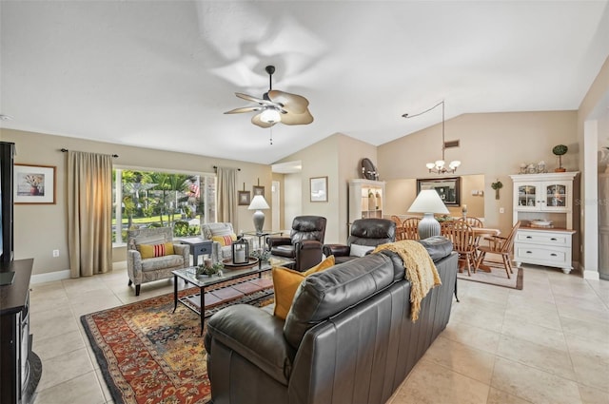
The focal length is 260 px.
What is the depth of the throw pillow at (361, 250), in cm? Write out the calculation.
Edges: (350, 246), (374, 248)
Real size ≈ 36.9 cm
Size in pixels = √((374 - 350)² + (248 - 246)²) = 24 px
Distance = focal length · real size / size in pixels = 260 · 36.9 / 24 = 399.8 cm
